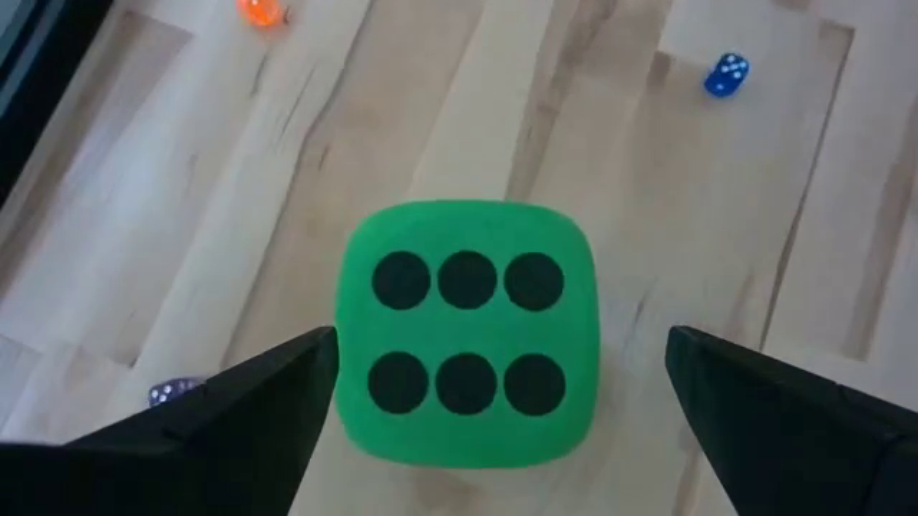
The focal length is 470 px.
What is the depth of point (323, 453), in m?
0.204
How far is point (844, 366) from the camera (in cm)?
20.1
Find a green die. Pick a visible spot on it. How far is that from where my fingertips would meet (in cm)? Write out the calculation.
Where the fingertips would meet: pixel (506, 343), depth ~ 11.0 cm
Green die: pixel (466, 333), depth ~ 13.1 cm
Forward = object depth - fingertip depth = 13.1 - 11.0 = 2.1 cm
Right of the fingertips ~ -0.9 cm
Down from the fingertips ~ 0.1 cm
Distance = sqrt(forward**2 + right**2 + down**2) = sqrt(2.1**2 + (-0.9)**2 + 0.1**2) = 2.3 cm
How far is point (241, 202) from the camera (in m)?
0.223
